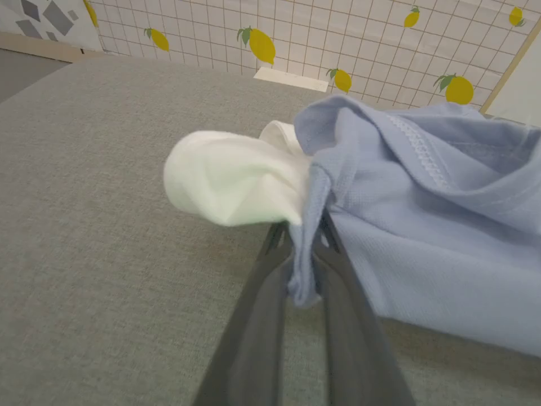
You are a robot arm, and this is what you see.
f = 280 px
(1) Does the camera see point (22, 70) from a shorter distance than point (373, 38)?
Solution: No
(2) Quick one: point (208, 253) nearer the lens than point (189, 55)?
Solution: Yes
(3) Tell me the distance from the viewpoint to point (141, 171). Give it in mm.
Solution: 235
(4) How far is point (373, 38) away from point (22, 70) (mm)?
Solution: 1222
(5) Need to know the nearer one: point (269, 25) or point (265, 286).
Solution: point (265, 286)
